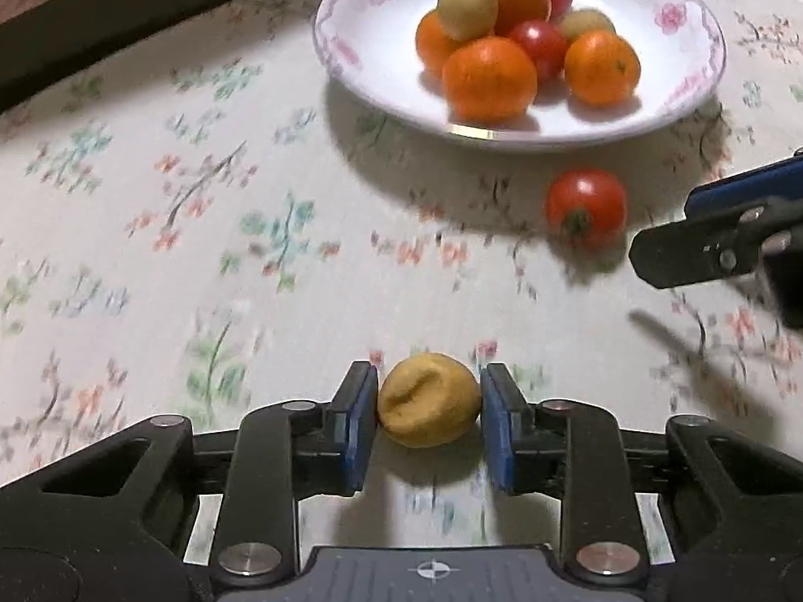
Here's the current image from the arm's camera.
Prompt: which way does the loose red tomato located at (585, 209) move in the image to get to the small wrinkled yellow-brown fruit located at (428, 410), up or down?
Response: Down

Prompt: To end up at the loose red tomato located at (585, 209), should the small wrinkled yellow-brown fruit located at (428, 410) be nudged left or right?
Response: Right

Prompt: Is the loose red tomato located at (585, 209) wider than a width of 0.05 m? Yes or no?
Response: No

